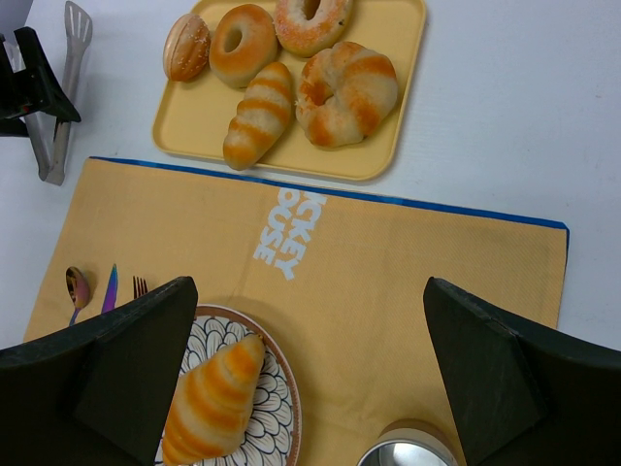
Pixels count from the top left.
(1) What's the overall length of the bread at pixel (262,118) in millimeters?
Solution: 124 millimeters
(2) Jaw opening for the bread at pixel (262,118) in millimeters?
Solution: 57 millimeters
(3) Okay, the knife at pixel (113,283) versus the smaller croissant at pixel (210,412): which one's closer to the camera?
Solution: The smaller croissant
